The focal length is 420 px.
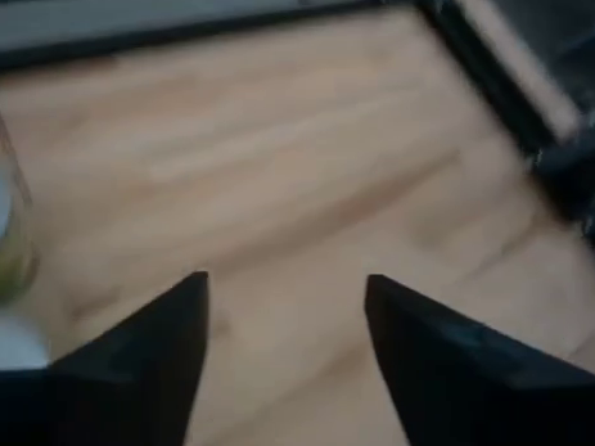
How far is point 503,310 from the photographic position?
1.678 ft

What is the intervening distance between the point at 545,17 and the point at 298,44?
3008 millimetres

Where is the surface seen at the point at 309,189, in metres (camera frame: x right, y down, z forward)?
(0.012, -0.037, 0.467)

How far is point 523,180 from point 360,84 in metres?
0.27

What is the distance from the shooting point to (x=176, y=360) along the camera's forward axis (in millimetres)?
73

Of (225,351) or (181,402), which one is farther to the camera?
(225,351)

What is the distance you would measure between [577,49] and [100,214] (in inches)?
129.90

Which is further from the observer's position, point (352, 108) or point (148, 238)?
point (352, 108)

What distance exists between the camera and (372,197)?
498 millimetres

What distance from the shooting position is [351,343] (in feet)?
1.37

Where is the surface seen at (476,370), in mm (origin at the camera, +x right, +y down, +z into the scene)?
(27, 23, 66)

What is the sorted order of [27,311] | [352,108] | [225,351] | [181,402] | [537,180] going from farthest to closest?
[537,180], [352,108], [225,351], [27,311], [181,402]

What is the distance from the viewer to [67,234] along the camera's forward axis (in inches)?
13.62

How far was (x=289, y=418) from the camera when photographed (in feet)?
1.20

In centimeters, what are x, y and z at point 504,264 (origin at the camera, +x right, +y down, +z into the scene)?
(25.5, 5.1, 54.2)

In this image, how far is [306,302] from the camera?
41.4cm

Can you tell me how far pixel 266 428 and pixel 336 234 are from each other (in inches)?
8.10

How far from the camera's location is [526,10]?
2794mm

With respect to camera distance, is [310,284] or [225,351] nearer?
[225,351]

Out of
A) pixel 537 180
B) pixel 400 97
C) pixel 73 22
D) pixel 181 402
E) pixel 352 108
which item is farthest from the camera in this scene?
pixel 537 180

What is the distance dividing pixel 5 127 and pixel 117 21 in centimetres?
17.0

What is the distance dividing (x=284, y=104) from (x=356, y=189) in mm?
133

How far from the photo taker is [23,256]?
0.24 metres
